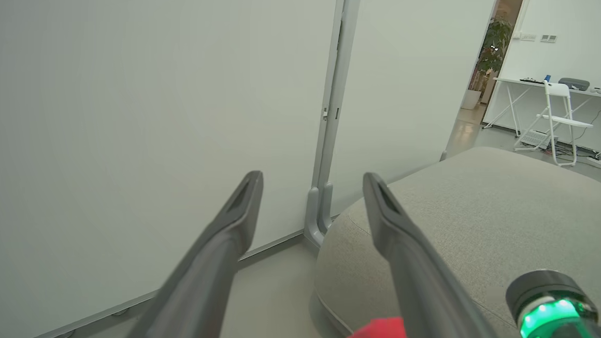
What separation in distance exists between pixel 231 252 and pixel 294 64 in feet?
1.991

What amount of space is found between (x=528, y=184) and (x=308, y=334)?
75.3 centimetres

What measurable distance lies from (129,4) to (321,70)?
438 mm

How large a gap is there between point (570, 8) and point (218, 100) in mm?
4518

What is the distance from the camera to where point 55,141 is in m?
0.388

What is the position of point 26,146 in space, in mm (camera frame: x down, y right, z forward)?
(-33, -412, 368)

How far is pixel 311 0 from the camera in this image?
57.5cm

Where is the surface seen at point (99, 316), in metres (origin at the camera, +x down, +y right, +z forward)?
(0.323, -0.438, 0.542)

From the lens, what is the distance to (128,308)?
0.631 metres

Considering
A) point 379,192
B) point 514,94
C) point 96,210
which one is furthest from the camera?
point 514,94

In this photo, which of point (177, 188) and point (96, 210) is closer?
point (96, 210)

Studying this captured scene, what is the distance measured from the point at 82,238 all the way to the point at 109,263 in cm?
8.1

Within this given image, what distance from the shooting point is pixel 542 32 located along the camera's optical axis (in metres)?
3.083

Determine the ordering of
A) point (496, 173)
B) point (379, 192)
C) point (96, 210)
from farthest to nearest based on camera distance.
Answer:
point (496, 173)
point (96, 210)
point (379, 192)

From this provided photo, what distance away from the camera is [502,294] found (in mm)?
366

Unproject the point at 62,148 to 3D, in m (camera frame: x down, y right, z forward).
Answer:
(-0.033, -0.380, 0.398)

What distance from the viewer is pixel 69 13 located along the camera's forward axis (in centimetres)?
34.0

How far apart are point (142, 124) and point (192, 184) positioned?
16.6 centimetres

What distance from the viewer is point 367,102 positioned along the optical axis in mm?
852

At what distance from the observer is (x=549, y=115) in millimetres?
2515

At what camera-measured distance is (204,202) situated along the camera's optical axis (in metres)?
0.606

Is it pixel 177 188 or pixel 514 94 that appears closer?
pixel 177 188

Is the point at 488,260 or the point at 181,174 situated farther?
the point at 181,174
